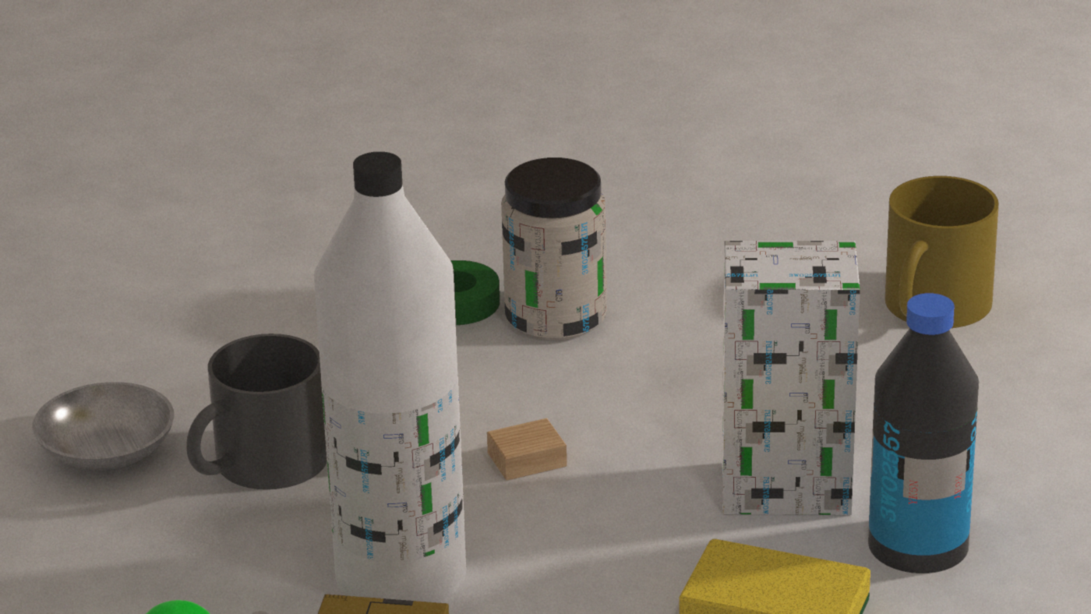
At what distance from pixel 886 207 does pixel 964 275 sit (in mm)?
197

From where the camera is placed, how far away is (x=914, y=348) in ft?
6.314

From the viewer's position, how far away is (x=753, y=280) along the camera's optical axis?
196.8cm

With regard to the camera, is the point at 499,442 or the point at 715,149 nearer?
the point at 499,442

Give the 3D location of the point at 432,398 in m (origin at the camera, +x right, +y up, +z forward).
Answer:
(-0.071, -0.058, 1.894)

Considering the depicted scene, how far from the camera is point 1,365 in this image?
2.242 m

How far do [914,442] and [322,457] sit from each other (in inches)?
17.01

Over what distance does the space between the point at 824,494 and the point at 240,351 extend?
1.393ft

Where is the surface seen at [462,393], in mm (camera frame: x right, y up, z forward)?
(-61, -63, 2194)

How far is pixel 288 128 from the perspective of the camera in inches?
100.89

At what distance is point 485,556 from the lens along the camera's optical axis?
6.618 feet

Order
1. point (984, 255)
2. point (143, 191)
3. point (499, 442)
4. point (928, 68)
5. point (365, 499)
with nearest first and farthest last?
1. point (365, 499)
2. point (499, 442)
3. point (984, 255)
4. point (143, 191)
5. point (928, 68)

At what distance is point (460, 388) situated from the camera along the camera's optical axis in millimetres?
2199

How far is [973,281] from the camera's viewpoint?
2242 millimetres

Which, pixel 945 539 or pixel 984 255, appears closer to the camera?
pixel 945 539

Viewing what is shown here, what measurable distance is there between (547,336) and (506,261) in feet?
0.213

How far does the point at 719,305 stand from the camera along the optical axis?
2293 mm

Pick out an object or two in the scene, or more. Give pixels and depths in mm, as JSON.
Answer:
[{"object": "mug", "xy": [263, 413], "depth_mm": 2059}]
